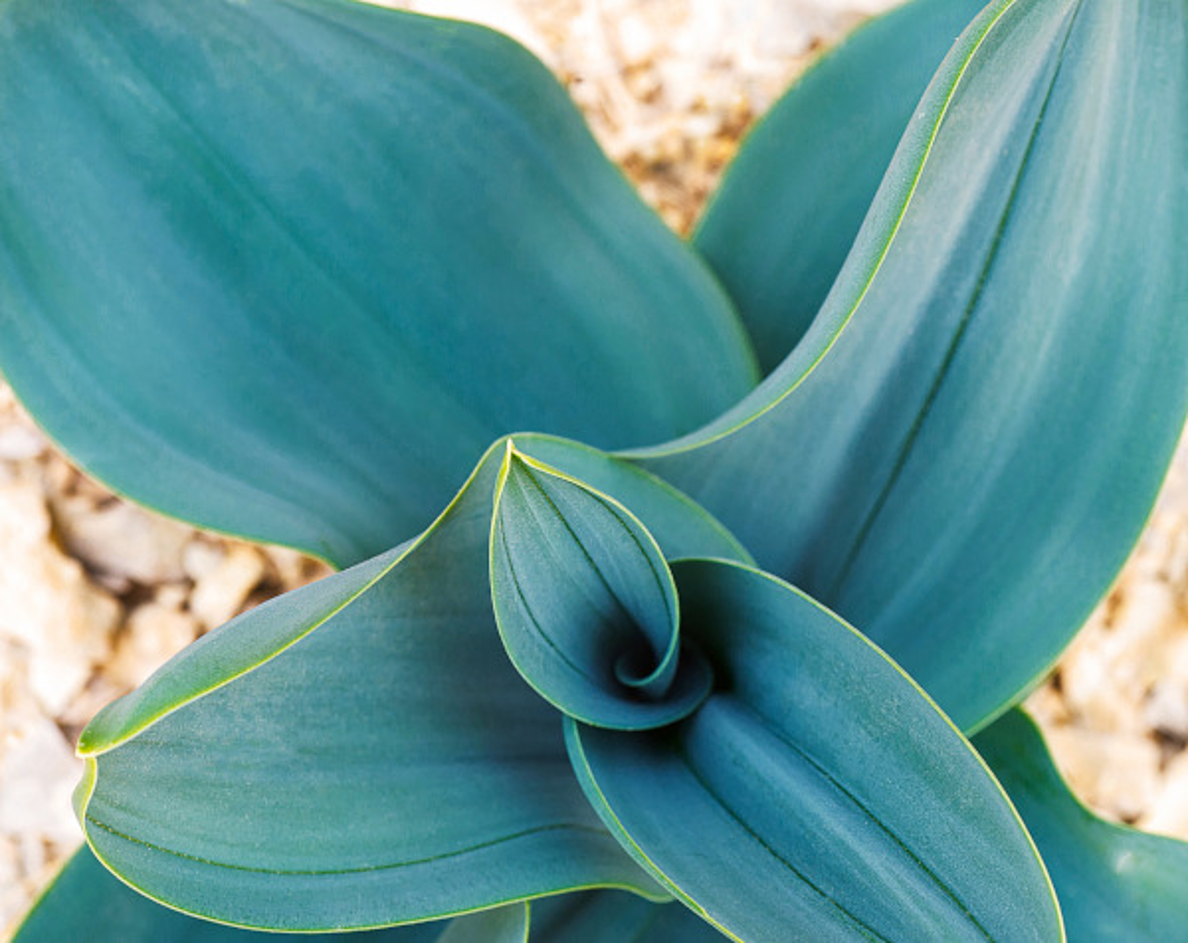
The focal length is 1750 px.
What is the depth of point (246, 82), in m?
0.33
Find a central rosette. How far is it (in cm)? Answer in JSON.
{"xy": [589, 603], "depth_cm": 29.3}
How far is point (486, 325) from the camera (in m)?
0.35
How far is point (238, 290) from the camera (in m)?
0.34
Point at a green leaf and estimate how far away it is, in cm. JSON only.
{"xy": [363, 745], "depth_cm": 28.3}
